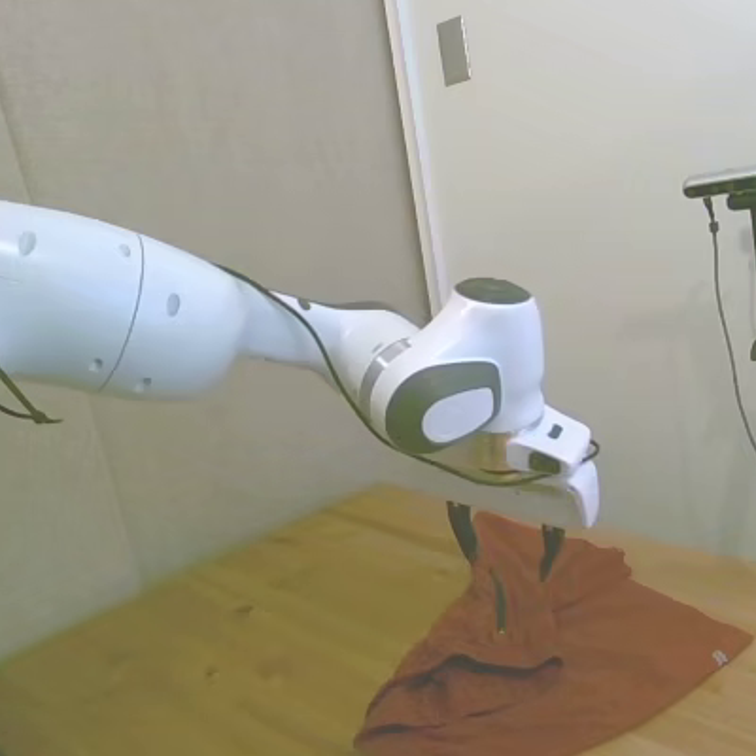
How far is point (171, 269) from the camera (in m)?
0.470
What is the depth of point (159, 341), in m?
0.462
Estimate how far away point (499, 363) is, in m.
0.652
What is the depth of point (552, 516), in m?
0.755
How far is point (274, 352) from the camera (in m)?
0.646
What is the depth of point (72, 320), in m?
0.434
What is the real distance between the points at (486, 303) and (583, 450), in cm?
17.8
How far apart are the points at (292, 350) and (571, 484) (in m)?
0.286
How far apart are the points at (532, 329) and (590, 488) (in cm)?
17.3
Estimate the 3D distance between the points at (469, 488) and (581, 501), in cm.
12.4
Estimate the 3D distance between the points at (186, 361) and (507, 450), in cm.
31.6
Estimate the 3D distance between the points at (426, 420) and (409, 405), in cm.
2.0
